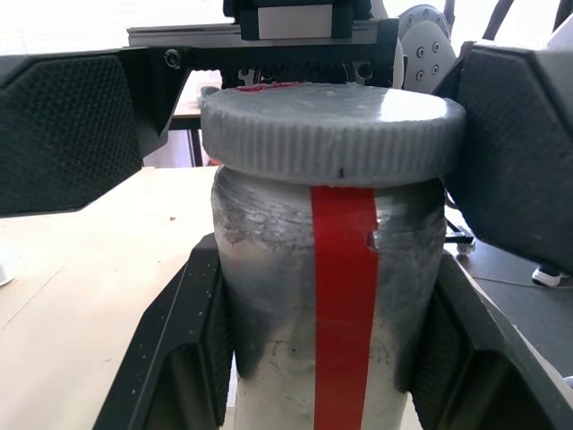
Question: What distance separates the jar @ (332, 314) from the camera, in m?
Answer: 0.060 m.

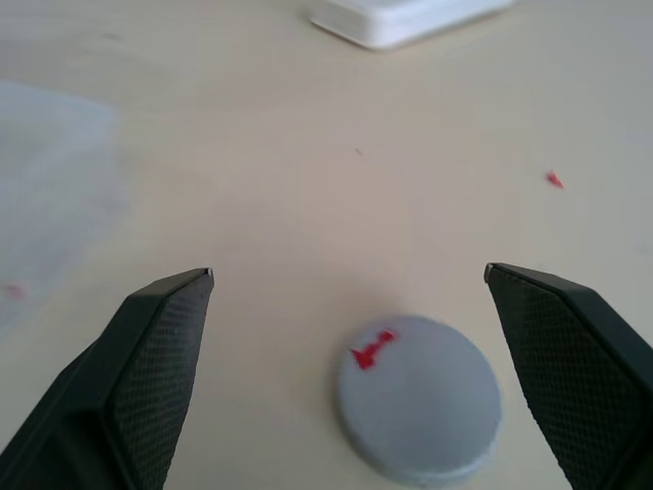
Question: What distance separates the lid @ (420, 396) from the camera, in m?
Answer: 0.124 m.

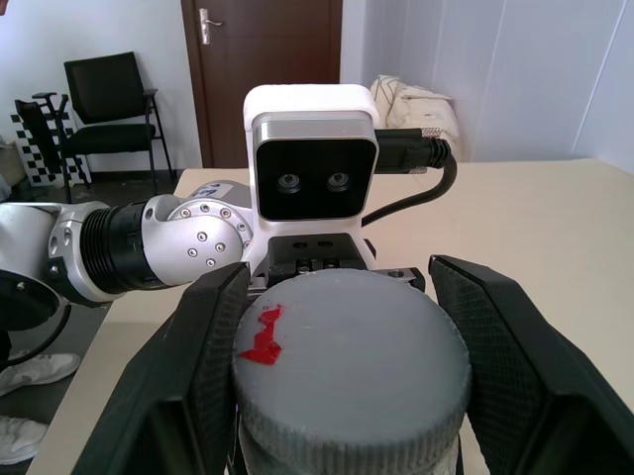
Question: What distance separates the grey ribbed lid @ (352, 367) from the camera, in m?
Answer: 0.072 m.

